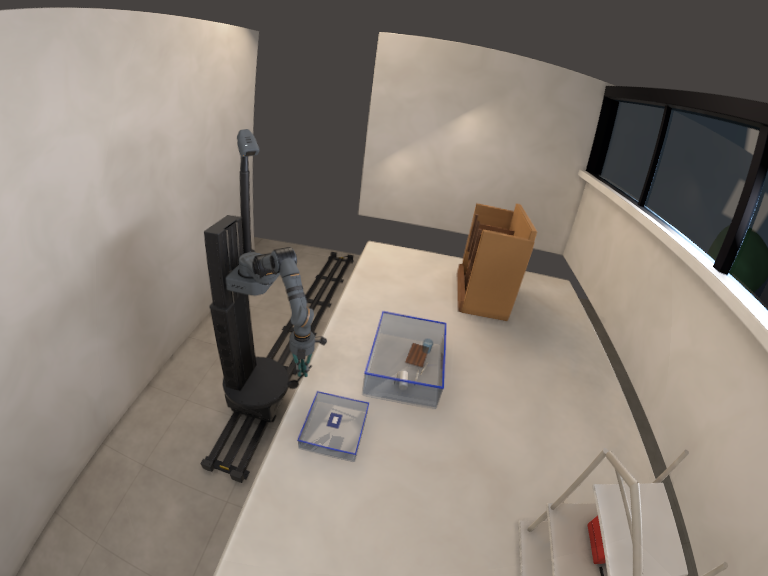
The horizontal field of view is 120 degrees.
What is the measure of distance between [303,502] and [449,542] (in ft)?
1.67

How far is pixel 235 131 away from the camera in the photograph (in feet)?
9.32

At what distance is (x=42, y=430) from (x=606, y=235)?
3.84 metres

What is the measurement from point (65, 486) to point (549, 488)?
2.58 meters

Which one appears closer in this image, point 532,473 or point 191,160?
point 532,473

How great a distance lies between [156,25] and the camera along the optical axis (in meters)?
1.50

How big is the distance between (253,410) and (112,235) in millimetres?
1377

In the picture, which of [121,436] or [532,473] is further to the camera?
[121,436]

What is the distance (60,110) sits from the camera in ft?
3.64

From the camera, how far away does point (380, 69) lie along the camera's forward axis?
266.7 cm

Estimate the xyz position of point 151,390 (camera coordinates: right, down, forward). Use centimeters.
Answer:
(-168.1, 74.1, 221.8)

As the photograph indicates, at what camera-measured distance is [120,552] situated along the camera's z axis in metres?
1.22

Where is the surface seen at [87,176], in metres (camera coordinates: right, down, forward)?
(-1.555, -0.585, 1.423)

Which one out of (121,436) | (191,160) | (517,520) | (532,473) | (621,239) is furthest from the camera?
(191,160)

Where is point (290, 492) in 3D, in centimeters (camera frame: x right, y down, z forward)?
(-32.1, 70.2, 109.9)

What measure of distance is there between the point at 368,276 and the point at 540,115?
6.460ft

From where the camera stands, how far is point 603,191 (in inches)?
90.85

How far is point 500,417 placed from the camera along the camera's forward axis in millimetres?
1502

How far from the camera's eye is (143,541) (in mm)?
1325

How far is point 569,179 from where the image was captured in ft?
9.38

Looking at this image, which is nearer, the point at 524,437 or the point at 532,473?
the point at 532,473

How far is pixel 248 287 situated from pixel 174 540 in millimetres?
1440

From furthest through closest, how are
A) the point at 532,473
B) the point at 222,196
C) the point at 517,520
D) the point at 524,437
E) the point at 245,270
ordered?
the point at 222,196 → the point at 245,270 → the point at 524,437 → the point at 532,473 → the point at 517,520
